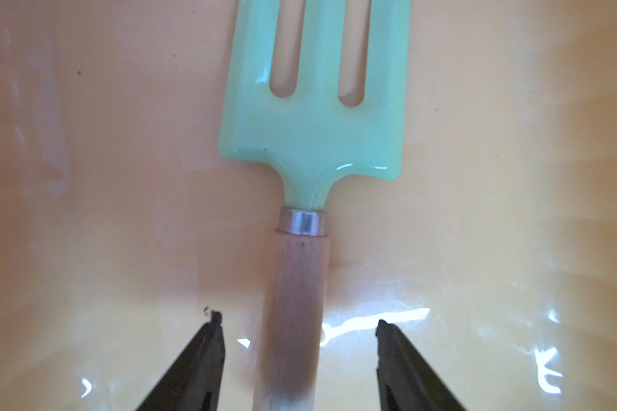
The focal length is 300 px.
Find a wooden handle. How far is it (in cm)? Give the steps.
Location: (282, 406)
Edge pixels: (262, 336), (319, 342)
Size in the image = sqrt((319 - 262)^2 + (342 - 336)^2) = 57 px
Real size ≈ 2.0 cm
Depth = focal length * real size / size in the image = 300 * 2.0 / 57 = 10.5 cm
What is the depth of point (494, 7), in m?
0.120
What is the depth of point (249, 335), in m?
0.127
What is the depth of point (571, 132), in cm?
11.2
